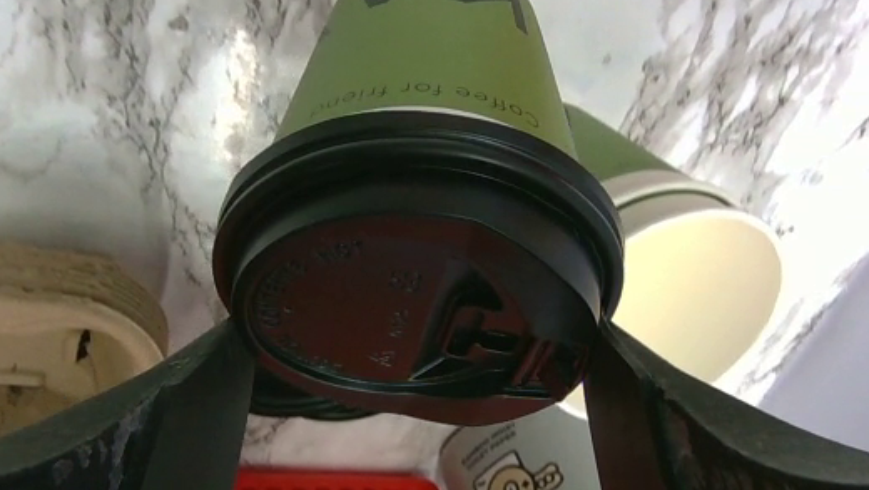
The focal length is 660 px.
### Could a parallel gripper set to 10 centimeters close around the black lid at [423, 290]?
yes

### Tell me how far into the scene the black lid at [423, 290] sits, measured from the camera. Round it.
12 centimeters

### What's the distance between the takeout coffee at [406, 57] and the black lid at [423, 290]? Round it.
5 centimeters

